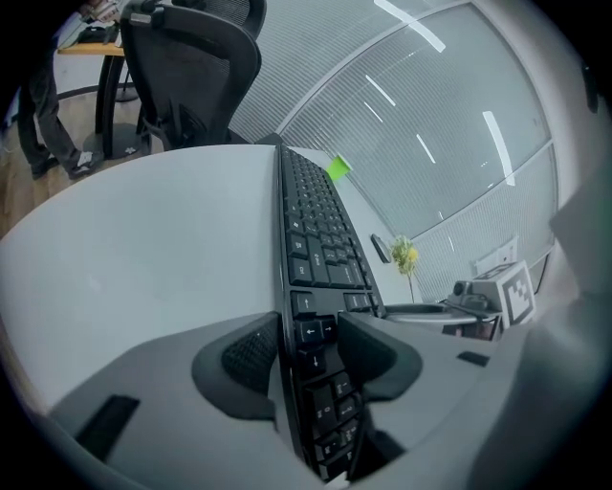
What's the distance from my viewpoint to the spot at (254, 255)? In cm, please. 12.2 cm.
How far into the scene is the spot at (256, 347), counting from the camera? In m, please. 0.064 m.
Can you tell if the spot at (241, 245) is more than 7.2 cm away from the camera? Yes.
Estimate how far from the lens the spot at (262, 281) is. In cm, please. 11.5 cm.
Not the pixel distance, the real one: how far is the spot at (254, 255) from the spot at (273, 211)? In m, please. 0.066 m.
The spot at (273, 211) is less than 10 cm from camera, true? No.
